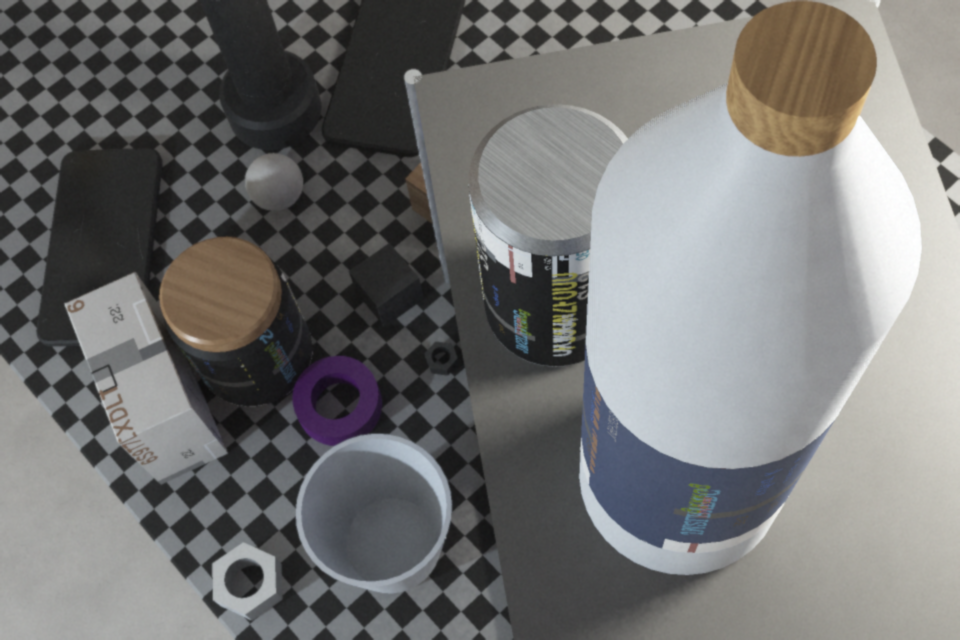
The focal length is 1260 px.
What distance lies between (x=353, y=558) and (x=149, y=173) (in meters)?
0.32

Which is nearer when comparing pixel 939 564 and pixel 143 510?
pixel 939 564

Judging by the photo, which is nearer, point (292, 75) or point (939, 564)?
point (939, 564)

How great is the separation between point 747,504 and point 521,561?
0.13 metres

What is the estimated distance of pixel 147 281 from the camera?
87.1cm

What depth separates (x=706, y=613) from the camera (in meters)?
0.53

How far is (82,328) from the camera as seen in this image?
76.9cm

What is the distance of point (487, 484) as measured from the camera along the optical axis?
0.56 metres

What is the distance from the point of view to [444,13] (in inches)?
37.17

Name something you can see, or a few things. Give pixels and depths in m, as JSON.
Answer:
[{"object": "nut", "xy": [441, 349], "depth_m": 0.839}, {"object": "bottle", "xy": [738, 292], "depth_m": 0.309}]

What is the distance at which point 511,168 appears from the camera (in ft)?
1.58

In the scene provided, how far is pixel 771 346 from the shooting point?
0.32 m

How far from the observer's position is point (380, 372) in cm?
84.1

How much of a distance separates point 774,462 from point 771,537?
156mm

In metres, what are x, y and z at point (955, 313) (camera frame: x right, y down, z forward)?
(0.217, -0.003, 0.578)

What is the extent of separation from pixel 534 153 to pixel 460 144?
0.494ft

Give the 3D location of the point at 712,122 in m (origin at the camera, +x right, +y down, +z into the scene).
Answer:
(0.055, -0.046, 0.297)
